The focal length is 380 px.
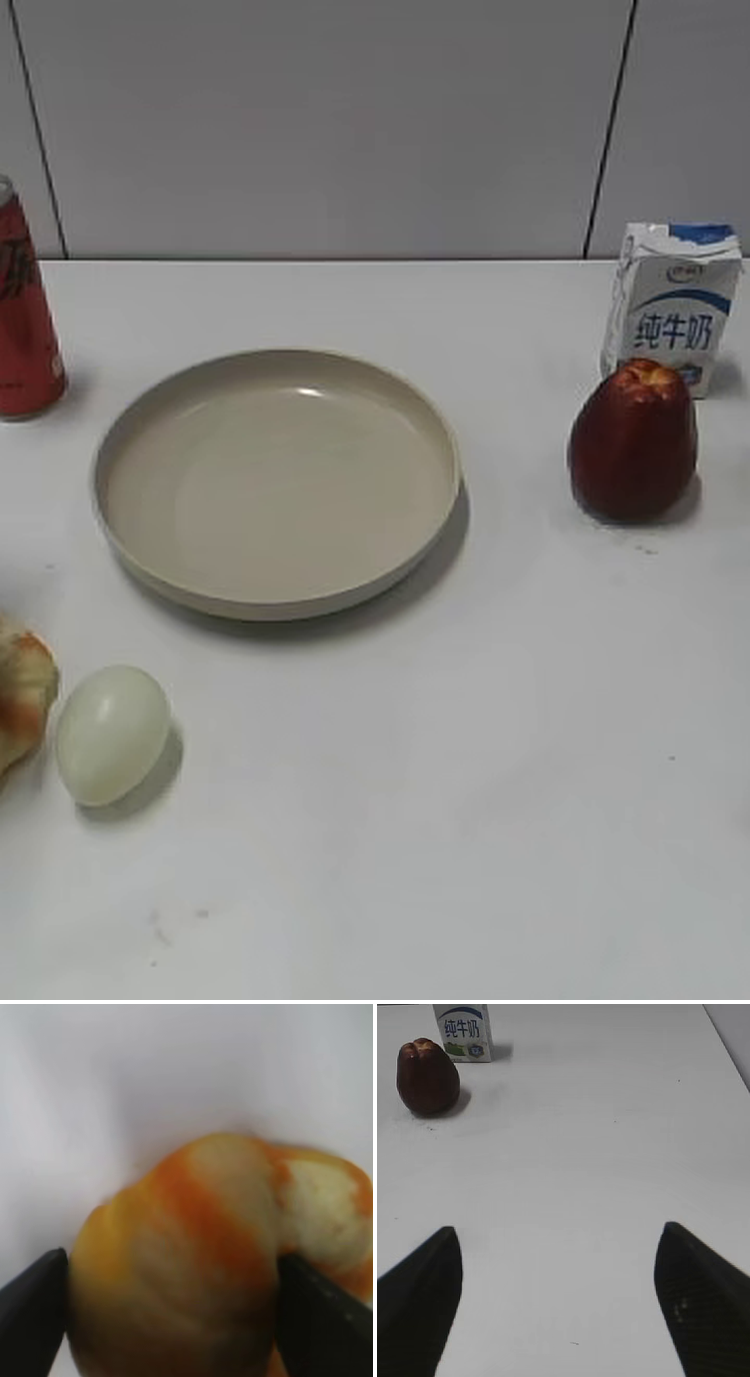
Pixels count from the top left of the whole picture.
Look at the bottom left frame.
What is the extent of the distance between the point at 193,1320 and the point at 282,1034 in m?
0.086

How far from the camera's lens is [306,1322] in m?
0.098

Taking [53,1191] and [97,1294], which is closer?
[97,1294]

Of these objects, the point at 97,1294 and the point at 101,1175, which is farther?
the point at 101,1175

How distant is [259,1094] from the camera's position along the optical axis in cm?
12.1

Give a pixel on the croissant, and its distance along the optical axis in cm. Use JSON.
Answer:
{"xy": [208, 1199], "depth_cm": 10.2}

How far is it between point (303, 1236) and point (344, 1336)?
1.54 inches

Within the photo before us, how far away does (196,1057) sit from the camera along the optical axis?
0.379 feet

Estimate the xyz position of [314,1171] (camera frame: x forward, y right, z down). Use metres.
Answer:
(0.120, 0.039, -0.006)

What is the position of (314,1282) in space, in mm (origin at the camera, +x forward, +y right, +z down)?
(99, 32, 23)

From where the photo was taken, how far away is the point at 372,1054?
12.2 centimetres

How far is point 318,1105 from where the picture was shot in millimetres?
125

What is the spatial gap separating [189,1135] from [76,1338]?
0.069m

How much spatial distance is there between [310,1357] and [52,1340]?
0.222 feet

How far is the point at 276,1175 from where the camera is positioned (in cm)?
11.5

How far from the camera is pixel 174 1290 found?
0.096 metres

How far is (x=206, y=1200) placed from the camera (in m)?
0.102
